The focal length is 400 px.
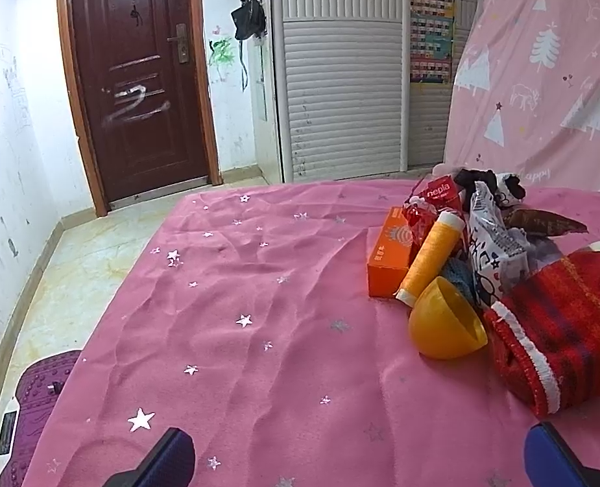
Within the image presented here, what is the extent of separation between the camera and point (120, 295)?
27.3 cm

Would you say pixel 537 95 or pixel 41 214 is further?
pixel 41 214

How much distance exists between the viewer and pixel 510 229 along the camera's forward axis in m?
0.209

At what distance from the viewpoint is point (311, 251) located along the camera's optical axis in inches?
11.81

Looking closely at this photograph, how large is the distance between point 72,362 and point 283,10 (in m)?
1.812

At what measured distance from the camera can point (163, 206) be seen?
8.196 feet

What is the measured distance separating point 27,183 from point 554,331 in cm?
259.5

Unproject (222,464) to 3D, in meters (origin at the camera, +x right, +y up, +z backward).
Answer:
(-0.036, -0.092, -0.149)

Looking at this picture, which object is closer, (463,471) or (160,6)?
(463,471)

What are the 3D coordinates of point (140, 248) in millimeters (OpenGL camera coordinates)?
(-858, 0, -2026)

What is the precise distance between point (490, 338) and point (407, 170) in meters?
2.368

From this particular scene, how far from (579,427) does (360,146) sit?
224.5cm

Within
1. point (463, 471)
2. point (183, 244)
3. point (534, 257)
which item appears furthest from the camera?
point (183, 244)

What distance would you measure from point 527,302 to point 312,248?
170 mm

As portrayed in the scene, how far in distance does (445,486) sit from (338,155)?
2.230m

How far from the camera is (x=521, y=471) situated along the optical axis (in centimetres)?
12.5

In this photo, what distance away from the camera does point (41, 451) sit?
15.5cm

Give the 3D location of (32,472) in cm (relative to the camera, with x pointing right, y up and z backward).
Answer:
(-14.2, -10.4, -14.3)

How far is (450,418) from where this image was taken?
0.156m

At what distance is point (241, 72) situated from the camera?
7.919ft

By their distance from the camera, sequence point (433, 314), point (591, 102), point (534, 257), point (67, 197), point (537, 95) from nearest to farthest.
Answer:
point (433, 314)
point (534, 257)
point (591, 102)
point (537, 95)
point (67, 197)

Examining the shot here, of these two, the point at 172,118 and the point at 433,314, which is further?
the point at 172,118

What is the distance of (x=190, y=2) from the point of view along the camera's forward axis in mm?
2134
